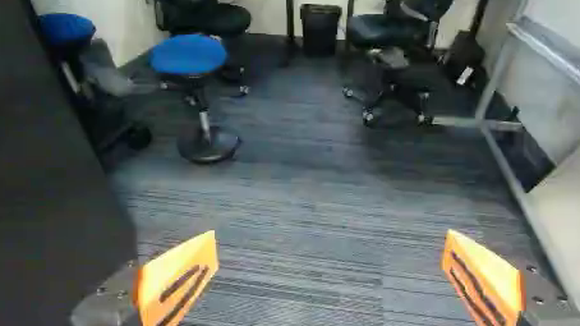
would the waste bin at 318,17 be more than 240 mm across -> Yes.
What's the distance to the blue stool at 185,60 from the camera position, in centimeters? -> 131.0 cm.
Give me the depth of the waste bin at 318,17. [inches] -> 108.1 in.
